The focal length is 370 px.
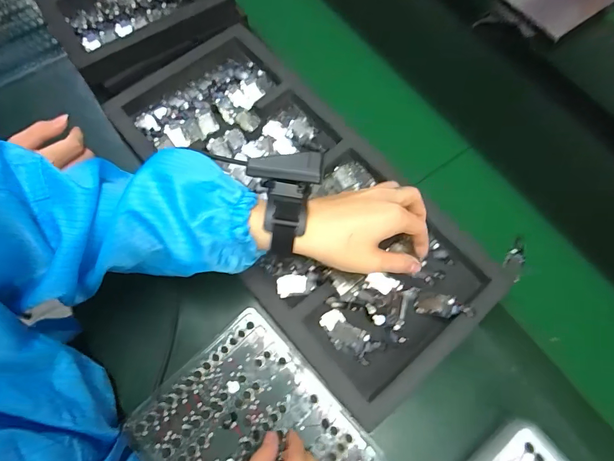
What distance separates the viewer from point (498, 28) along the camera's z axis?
0.583 metres

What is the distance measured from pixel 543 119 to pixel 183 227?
0.624 m

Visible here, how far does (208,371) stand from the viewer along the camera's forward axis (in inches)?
15.02

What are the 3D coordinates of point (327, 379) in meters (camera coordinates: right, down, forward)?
(0.021, 0.154, 0.377)

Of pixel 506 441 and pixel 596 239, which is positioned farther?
pixel 596 239

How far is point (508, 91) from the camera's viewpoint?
632 millimetres

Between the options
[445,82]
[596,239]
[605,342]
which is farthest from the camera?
[445,82]

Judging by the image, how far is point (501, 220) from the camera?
452 millimetres

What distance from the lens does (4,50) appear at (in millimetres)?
535

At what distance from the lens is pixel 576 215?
1.992 ft

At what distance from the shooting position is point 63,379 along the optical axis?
0.962 ft

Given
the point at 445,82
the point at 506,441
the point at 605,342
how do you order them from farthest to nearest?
1. the point at 445,82
2. the point at 605,342
3. the point at 506,441

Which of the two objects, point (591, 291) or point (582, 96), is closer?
point (591, 291)

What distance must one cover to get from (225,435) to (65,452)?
5.65 inches

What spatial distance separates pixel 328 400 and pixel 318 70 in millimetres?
579

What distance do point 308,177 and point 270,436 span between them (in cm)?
25.5

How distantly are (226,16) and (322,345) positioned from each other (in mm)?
441

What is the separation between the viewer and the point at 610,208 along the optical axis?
574 millimetres

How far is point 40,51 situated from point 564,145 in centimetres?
83.2

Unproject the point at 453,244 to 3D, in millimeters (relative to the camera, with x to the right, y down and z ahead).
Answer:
(165, 15, 414)

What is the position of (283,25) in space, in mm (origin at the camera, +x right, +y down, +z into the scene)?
(-45, -391, 699)

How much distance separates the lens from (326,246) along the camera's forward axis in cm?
30.6
